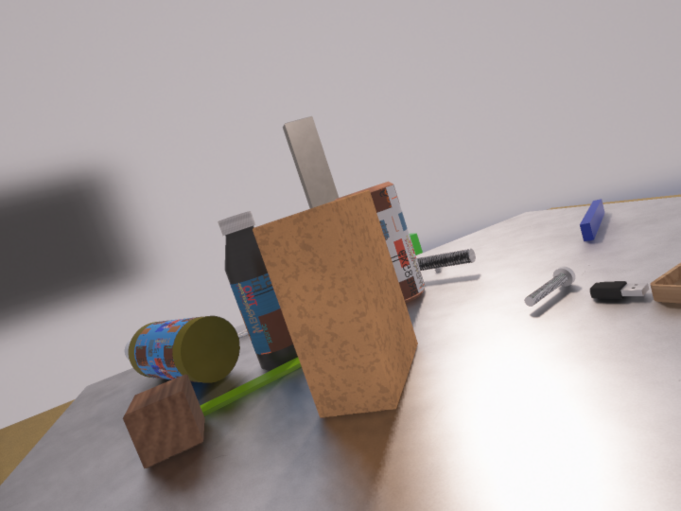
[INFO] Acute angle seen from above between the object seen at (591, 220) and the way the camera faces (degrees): 40
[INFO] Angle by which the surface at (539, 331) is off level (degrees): 0
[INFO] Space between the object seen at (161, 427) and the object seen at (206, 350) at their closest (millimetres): 59
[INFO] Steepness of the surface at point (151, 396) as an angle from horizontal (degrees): 0
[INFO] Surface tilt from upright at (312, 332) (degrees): 0
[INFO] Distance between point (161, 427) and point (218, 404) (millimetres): 58
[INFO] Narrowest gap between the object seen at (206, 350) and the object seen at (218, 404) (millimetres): 40
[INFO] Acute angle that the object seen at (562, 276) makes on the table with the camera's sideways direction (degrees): 35
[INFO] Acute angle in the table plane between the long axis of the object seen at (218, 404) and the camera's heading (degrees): 65
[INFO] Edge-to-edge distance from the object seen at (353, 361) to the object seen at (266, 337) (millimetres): 62
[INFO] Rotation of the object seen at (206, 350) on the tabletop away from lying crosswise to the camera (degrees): 40
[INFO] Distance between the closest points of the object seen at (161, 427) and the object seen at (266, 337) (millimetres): 71
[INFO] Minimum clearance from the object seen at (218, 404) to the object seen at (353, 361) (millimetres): 44
